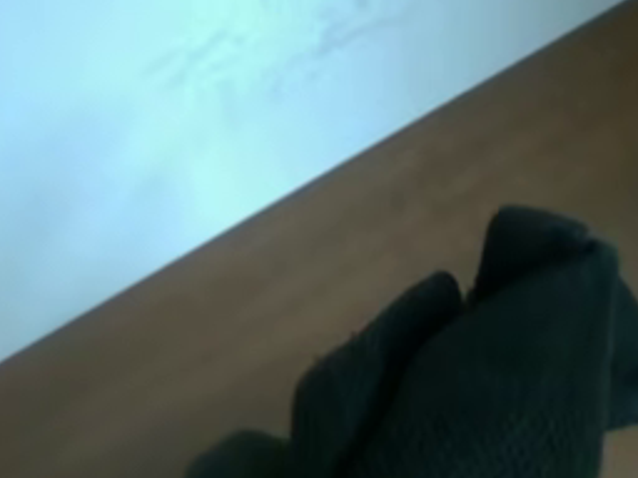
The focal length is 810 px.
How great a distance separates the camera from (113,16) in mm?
554

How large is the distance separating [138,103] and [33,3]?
0.116 metres

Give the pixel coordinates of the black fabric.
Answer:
[502, 407]

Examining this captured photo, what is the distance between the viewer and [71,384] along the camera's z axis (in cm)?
74.7

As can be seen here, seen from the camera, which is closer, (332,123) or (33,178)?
(33,178)

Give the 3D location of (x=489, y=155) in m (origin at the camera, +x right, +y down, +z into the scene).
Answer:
(0.148, -0.073, 0.698)

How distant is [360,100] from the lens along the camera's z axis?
2.311 ft

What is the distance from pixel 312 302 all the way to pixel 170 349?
0.137 m

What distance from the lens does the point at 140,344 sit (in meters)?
0.739

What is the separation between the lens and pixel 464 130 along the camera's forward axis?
721 millimetres

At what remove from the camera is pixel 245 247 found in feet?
2.455

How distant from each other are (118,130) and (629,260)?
0.405m

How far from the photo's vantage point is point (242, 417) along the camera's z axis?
66.6 cm

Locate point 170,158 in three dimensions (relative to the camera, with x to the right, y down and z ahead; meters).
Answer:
(-0.123, -0.068, 0.675)

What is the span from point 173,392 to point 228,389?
0.176ft

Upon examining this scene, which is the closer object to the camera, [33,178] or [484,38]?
[33,178]

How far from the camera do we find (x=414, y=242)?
685mm
